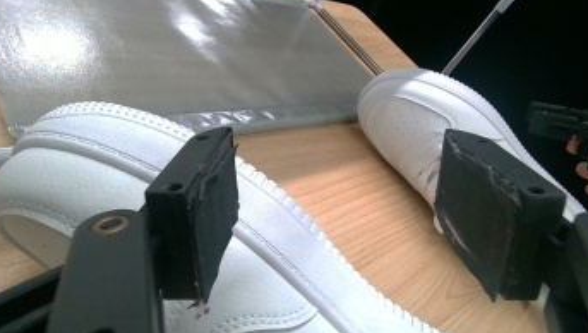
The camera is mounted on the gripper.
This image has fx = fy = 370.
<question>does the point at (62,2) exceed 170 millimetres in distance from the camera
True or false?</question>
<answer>True.</answer>
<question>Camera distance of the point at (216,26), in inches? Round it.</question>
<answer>17</answer>
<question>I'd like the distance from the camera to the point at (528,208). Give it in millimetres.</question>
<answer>71</answer>
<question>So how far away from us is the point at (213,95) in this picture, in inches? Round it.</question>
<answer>13</answer>
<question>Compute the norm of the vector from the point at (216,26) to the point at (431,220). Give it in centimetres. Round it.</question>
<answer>31</answer>
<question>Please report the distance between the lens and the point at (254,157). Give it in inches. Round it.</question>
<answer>12</answer>
